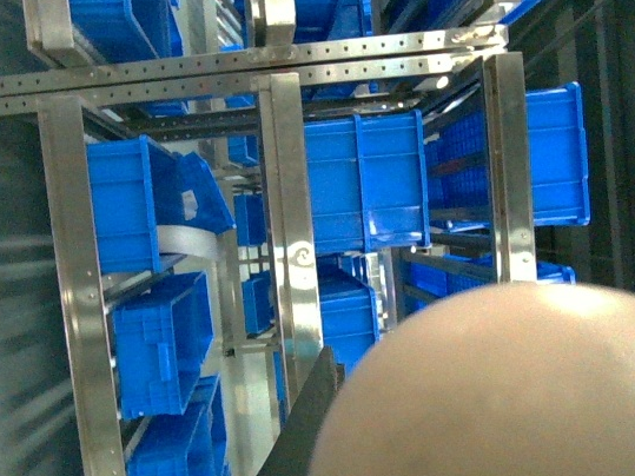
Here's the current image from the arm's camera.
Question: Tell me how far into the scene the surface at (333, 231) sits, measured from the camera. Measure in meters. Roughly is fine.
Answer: Approx. 1.23 meters.

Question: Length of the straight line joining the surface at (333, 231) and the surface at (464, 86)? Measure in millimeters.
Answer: Approx. 538 millimeters.

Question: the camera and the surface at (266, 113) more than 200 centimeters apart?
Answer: No.

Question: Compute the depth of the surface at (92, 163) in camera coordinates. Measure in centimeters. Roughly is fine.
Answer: Approx. 123 centimeters.

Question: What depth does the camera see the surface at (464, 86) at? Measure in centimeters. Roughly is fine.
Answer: Approx. 129 centimeters.

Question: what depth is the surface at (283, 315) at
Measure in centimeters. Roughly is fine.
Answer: Approx. 121 centimeters.

